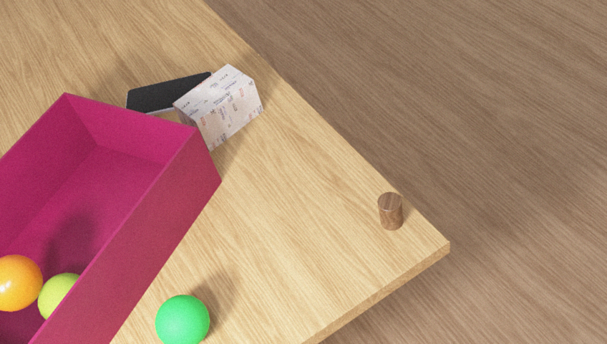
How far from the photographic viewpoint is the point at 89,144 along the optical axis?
103.7 cm

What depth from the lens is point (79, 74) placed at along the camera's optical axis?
3.920ft

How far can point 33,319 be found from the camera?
850mm

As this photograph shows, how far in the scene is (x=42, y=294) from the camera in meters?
0.79

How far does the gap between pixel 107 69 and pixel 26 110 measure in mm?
164

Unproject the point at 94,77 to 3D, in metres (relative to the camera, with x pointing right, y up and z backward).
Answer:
(-0.398, 0.179, -1.180)

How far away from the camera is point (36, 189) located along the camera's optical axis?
96.2cm

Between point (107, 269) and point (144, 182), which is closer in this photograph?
point (107, 269)

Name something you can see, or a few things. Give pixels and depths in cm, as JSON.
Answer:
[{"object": "cylinder", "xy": [390, 211], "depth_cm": 80.0}, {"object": "ball", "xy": [182, 320], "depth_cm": 73.7}]

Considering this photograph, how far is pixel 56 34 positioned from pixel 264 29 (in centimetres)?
110.8

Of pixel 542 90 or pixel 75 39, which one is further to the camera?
pixel 542 90

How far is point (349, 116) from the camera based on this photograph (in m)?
1.95

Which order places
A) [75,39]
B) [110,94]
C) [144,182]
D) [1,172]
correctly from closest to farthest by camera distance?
[1,172] → [144,182] → [110,94] → [75,39]

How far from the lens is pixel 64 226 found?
94.7cm

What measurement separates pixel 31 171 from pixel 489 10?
169.2 cm

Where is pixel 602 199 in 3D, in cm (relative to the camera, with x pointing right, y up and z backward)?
(76.4, -7.0, -158.6)

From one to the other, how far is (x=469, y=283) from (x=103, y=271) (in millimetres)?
1000

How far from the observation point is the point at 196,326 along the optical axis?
74.3 centimetres
